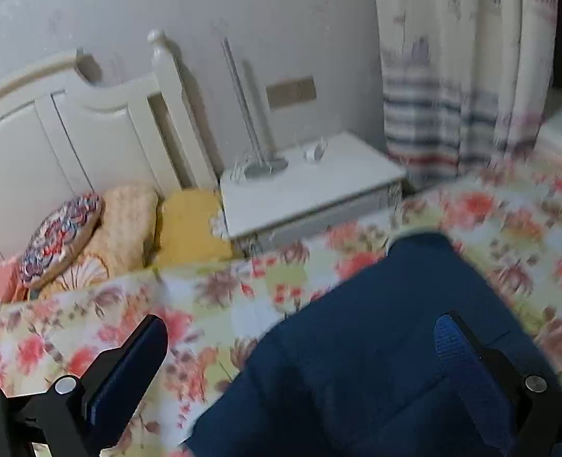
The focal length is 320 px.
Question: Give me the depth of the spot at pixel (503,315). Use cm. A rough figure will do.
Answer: 21 cm.

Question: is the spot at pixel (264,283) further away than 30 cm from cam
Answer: Yes.

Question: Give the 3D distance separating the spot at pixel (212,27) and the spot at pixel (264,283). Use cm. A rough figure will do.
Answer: 87 cm.

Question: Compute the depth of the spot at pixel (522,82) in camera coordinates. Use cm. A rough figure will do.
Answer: 43 cm.

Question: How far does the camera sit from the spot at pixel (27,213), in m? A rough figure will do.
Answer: 0.97 m.

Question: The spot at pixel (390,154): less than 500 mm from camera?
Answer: No.

